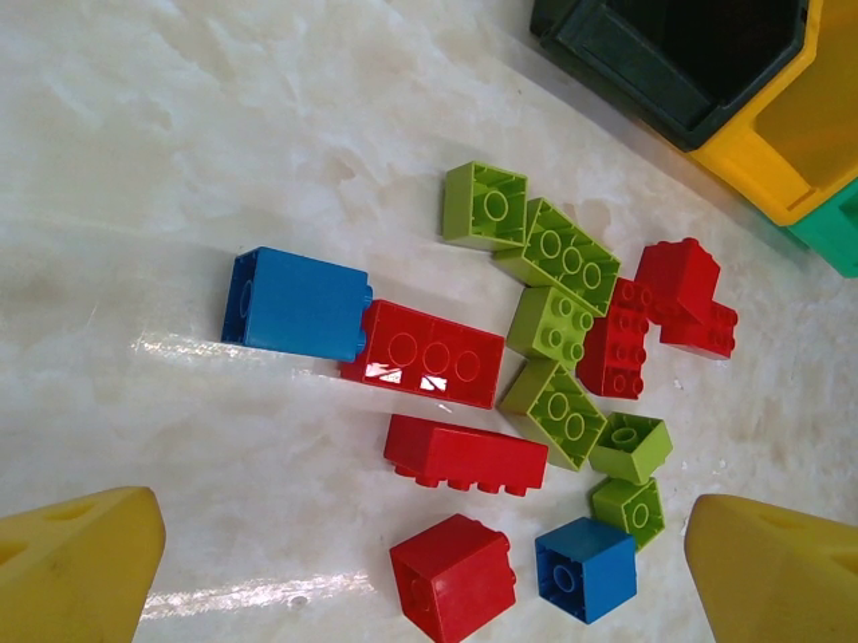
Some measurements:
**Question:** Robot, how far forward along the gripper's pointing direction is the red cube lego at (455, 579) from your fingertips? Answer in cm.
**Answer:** 7.1

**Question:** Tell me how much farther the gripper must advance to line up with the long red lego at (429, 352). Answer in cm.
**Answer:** 11.4

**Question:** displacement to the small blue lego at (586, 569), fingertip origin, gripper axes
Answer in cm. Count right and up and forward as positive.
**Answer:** 7.7, -13.9, 10.2

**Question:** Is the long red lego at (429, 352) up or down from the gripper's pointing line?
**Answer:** down

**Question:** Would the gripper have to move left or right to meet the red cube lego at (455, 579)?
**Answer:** right

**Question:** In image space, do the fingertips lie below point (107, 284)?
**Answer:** yes

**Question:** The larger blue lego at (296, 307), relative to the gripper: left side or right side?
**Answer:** left

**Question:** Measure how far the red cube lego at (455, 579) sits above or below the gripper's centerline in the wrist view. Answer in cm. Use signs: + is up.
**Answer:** -10.7

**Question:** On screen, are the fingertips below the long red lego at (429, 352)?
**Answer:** yes

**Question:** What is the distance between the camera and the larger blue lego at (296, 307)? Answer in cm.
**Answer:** 16.8

